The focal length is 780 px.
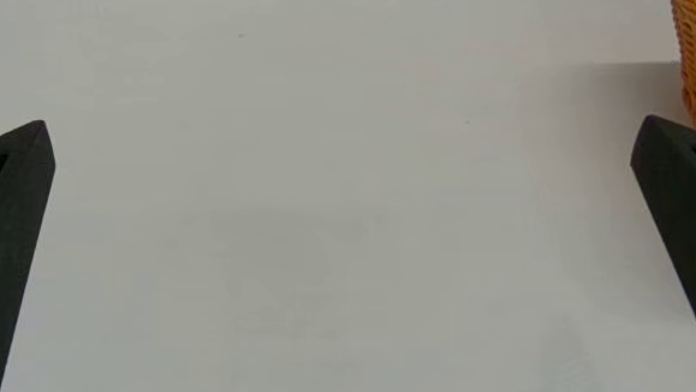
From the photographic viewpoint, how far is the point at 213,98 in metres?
0.47

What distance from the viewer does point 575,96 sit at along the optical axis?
1.558 ft

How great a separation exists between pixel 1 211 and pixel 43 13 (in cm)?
49.4

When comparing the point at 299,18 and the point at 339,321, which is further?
the point at 299,18

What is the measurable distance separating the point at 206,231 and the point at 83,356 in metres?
0.09

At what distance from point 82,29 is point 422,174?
0.27m

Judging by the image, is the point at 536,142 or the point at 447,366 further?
the point at 536,142

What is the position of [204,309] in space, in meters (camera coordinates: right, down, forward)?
(-0.065, 0.051, 0.350)

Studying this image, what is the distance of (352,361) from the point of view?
333mm

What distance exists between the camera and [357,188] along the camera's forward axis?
0.41 m

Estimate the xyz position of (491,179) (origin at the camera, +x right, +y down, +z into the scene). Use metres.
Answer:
(0.075, -0.009, 0.418)

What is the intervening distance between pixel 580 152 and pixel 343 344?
0.607 ft

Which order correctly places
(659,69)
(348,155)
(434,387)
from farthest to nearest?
(659,69) > (348,155) > (434,387)

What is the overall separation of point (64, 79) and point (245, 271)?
0.20 m

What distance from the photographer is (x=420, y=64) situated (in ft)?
1.63

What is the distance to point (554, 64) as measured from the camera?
0.50 meters

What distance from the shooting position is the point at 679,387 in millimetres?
327

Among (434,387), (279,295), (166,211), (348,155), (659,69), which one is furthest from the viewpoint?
(659,69)

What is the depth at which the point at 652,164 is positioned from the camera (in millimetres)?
125

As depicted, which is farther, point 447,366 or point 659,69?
point 659,69

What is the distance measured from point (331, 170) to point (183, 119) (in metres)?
0.10

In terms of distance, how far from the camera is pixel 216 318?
0.35 m

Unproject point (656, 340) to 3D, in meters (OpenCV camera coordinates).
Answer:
(0.132, 0.062, 0.345)
